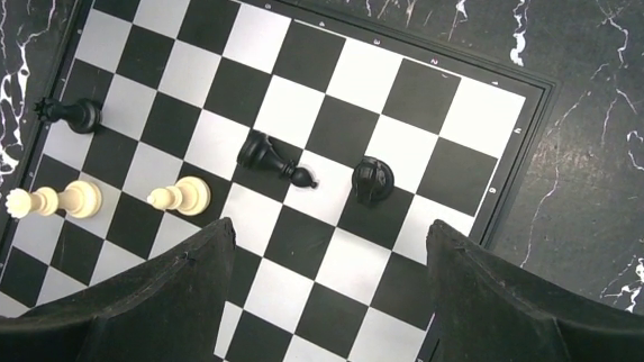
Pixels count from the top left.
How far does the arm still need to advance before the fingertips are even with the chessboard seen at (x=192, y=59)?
15.8 cm.
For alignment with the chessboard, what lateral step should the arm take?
8.9 cm to the left.
